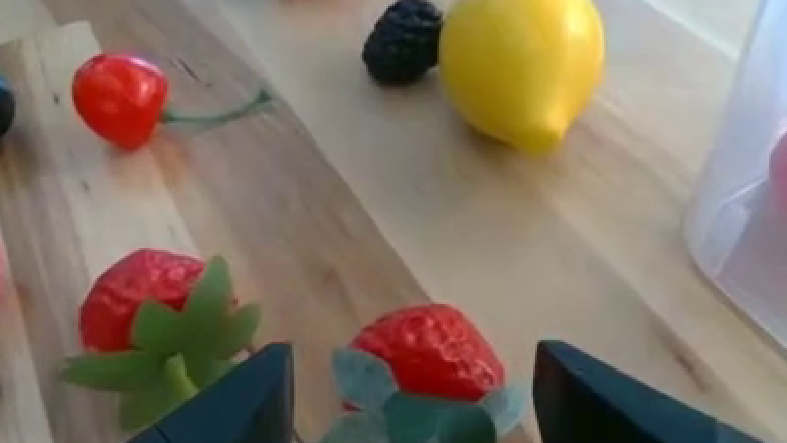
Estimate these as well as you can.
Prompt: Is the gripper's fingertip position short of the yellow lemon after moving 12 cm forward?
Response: No

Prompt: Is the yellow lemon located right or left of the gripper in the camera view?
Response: right

